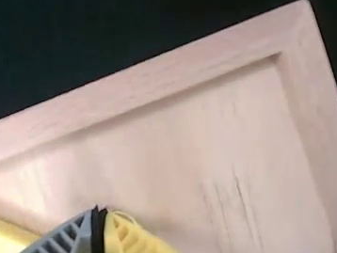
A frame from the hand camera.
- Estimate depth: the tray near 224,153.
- Approximately 5 in.
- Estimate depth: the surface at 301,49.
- Approximately 4 in.
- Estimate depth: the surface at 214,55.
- Approximately 4 in.
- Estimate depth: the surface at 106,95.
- Approximately 4 in.
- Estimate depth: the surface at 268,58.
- Approximately 4 in.
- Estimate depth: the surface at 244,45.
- Approximately 4 in.
